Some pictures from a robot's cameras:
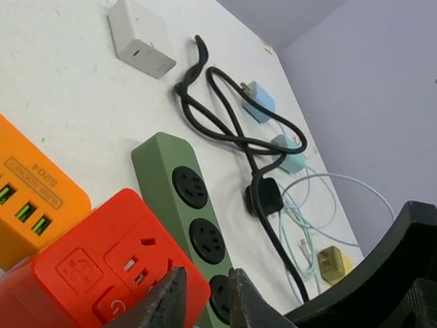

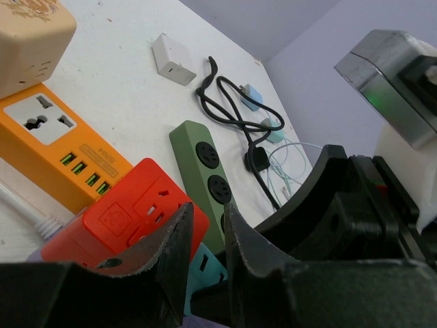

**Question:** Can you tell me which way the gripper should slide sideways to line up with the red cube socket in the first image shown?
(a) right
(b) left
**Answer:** (b) left

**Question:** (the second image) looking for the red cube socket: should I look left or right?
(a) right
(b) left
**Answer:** (b) left

